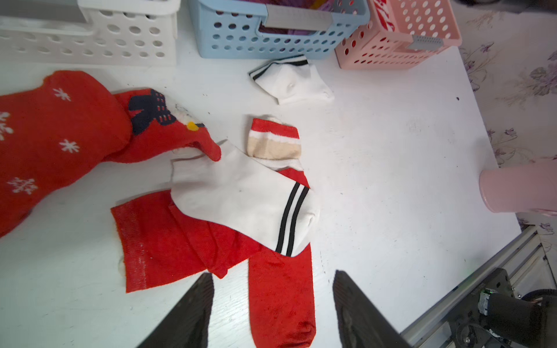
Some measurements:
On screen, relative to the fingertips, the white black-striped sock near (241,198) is higher.
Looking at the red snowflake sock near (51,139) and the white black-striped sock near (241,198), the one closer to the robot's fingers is the white black-striped sock.
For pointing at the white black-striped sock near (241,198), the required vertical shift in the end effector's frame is down.
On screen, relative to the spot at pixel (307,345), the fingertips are higher.
